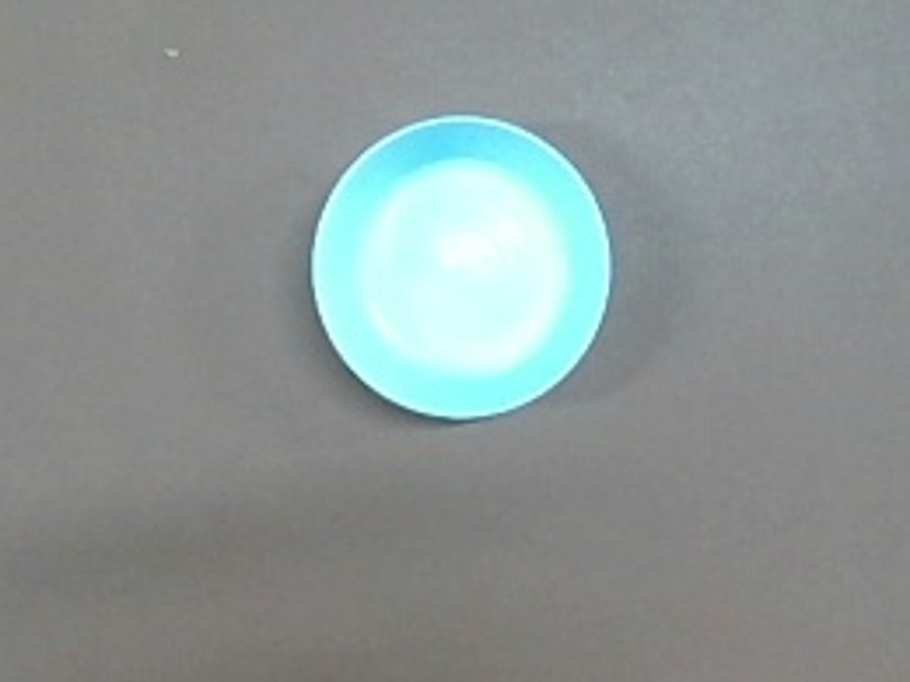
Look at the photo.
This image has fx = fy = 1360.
Q: Is the blue bowl's width bigger than 300 mm?
A: No
